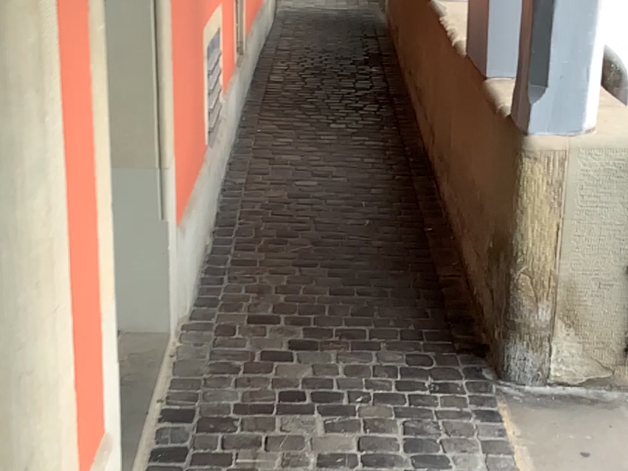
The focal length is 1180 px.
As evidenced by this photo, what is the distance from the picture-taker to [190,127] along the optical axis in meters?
3.99

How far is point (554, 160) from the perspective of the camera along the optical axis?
10.8 feet

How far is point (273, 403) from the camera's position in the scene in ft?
10.8

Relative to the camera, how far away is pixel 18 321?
1855 millimetres

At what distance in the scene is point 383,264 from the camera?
444 cm

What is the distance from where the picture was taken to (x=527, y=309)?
3439 mm

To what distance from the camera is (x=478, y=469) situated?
9.67 feet

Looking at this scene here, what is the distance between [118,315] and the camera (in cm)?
289
